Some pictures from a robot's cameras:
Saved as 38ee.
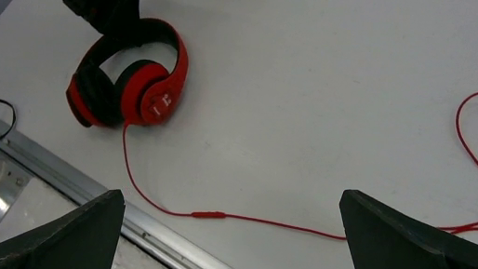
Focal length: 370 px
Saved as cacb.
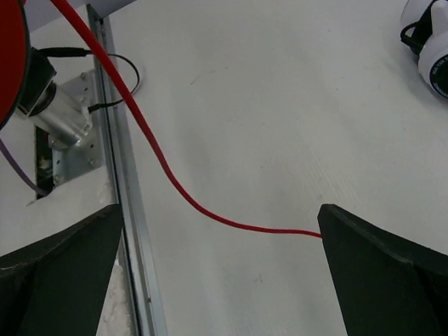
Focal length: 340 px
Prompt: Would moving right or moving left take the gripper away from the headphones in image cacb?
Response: left

